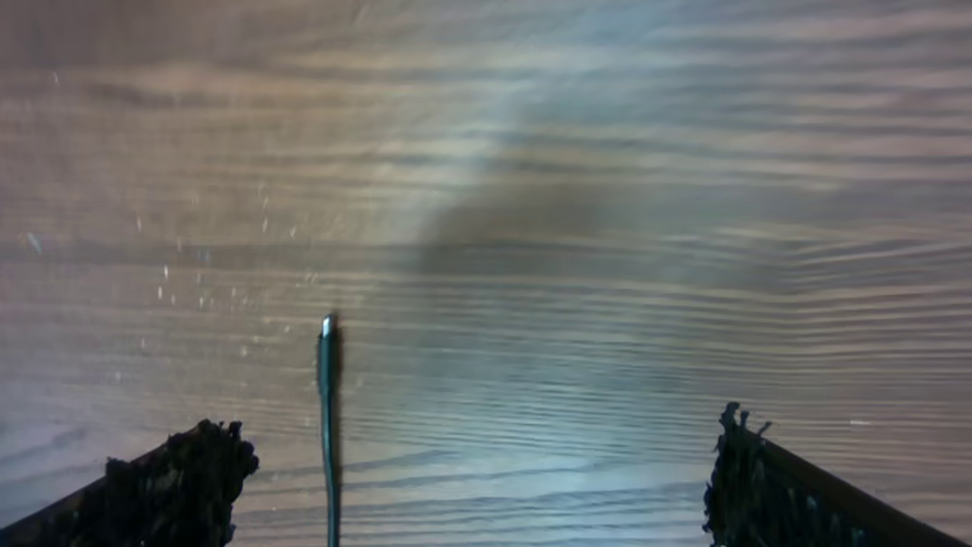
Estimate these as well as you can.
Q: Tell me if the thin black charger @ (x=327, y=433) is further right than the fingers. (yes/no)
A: no
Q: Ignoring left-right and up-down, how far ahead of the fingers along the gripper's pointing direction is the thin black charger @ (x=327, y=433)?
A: 4in
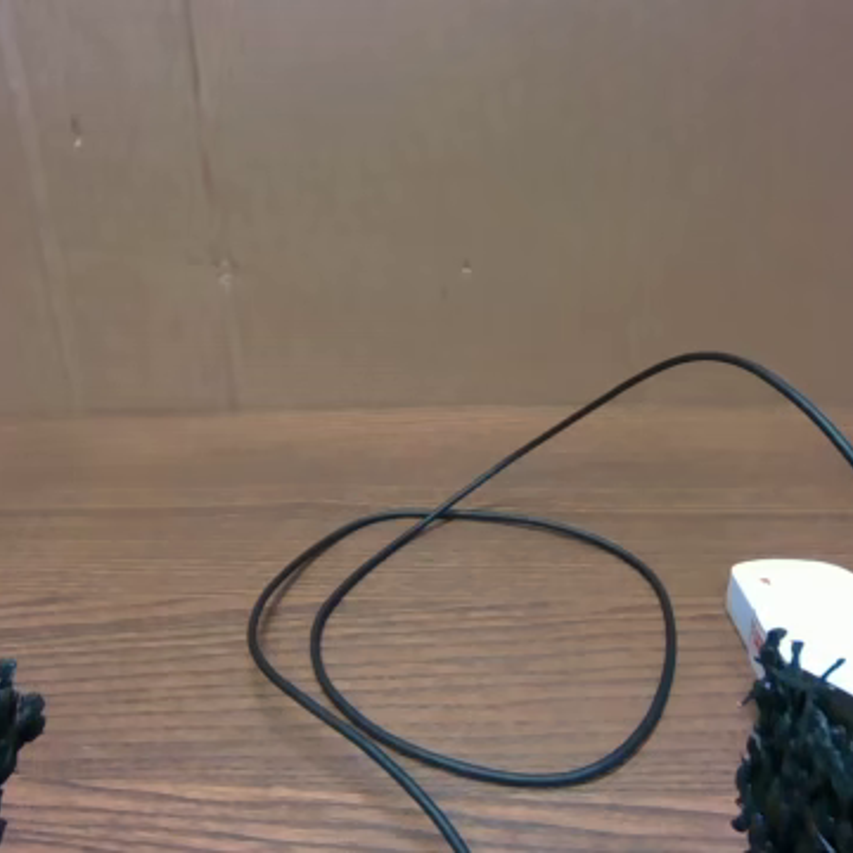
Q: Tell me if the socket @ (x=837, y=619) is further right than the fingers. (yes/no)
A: yes
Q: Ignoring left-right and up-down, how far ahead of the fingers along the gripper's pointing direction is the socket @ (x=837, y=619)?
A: 7in
